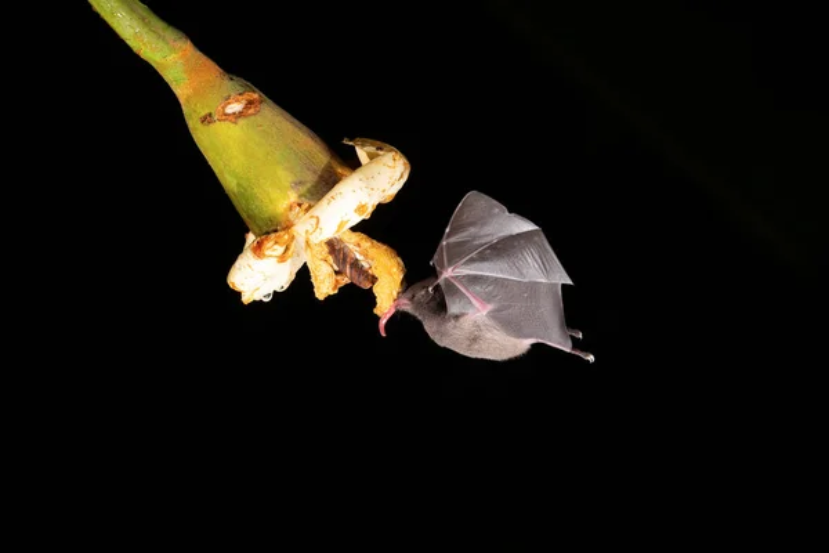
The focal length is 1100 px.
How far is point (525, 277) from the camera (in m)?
0.44
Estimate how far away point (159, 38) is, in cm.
42.7
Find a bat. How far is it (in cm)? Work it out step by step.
Location: (492, 288)
Endpoints: (440, 249), (594, 360)
Size in the image = √((594 - 440)² + (360 - 249)²) = 190 px
True size ≈ 7.6 cm
Depth = focal length × true size / size in the image = 1100 × 7.6 / 190 = 44.0 cm
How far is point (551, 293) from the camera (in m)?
0.45
